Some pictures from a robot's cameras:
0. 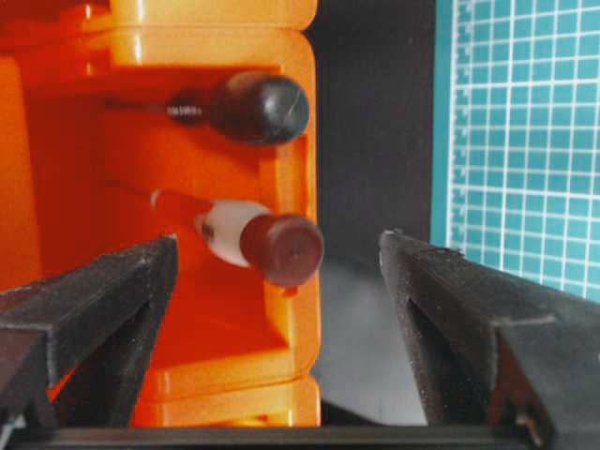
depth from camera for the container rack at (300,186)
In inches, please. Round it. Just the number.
7

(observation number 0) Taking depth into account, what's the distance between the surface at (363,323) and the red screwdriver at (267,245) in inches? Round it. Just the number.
9

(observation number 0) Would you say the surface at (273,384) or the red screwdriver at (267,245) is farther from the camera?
surface at (273,384)

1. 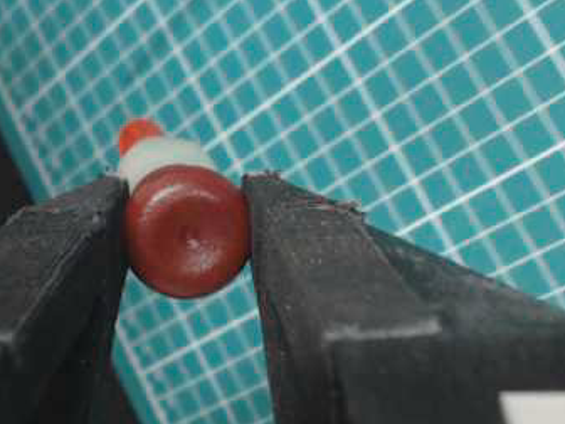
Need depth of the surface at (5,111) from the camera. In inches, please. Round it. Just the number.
15

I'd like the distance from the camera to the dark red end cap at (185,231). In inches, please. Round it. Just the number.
6

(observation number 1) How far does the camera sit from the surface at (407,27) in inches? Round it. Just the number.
11

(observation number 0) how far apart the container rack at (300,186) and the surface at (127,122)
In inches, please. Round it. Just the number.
5

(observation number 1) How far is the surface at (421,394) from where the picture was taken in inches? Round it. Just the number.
3

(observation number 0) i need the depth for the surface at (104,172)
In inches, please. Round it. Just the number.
12

